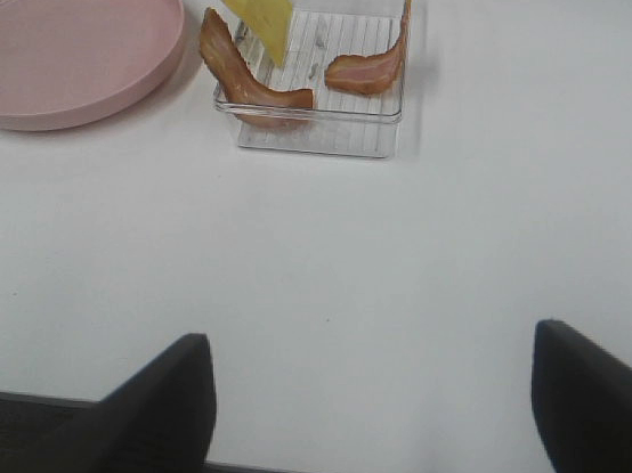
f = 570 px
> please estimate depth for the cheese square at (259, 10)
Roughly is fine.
18 inches
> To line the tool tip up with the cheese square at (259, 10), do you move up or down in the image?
Up
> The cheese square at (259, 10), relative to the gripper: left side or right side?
Left
